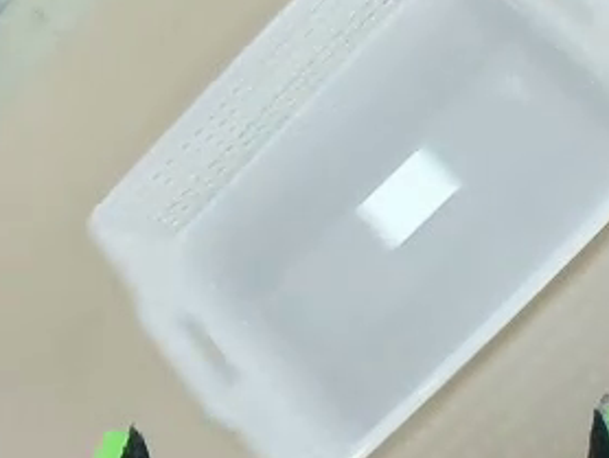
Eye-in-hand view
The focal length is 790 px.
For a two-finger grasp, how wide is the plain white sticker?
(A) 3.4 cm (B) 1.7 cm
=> A
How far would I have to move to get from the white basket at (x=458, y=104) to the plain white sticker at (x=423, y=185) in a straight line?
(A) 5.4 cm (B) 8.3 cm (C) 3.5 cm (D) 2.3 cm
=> A
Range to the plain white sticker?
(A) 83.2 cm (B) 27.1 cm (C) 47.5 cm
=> C
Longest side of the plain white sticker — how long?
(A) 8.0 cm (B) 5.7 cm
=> B
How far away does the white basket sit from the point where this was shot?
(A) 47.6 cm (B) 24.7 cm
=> A
